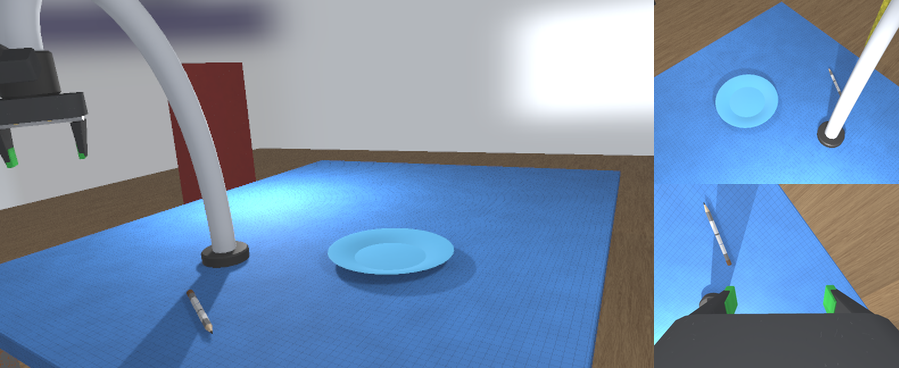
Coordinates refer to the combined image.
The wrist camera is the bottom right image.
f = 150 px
How far must the arm move sideways so the gripper is aligned with the pencil? Reply in plain English. Answer: Approximately 0.139 m left.
Measured only along the gripper's pointing direction, how far away from the fingertips is the pencil? Reply in plain English. Answer: Looks like 0.239 m.
